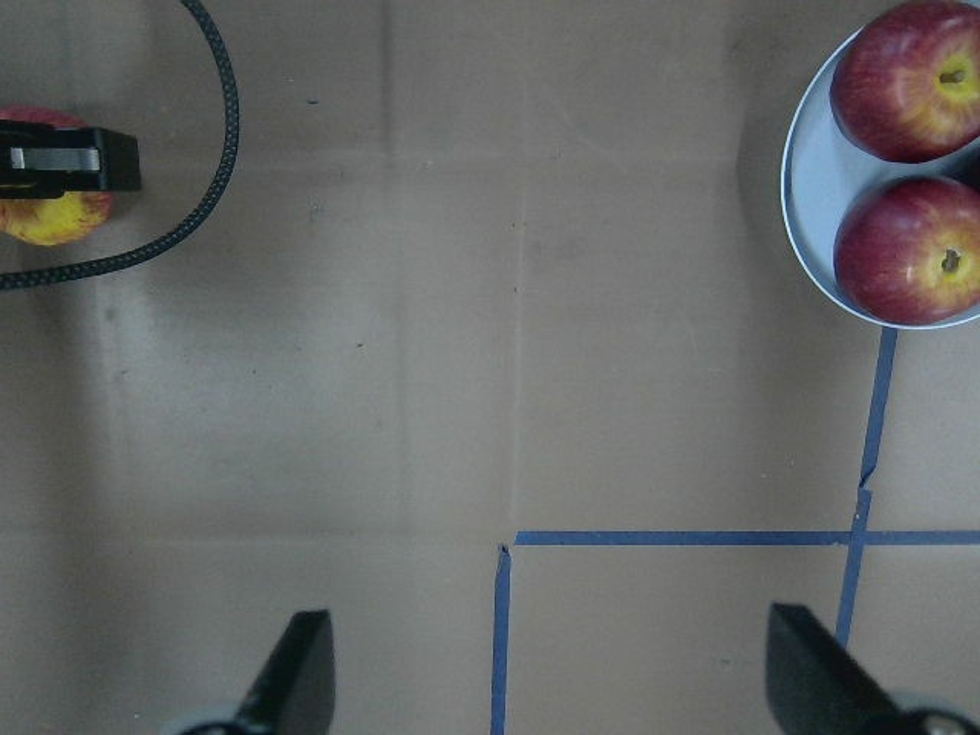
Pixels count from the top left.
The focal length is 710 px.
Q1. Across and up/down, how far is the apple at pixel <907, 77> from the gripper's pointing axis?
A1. Right 18.5 cm / up 17.9 cm.

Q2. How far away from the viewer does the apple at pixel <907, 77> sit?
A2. 34.0 cm.

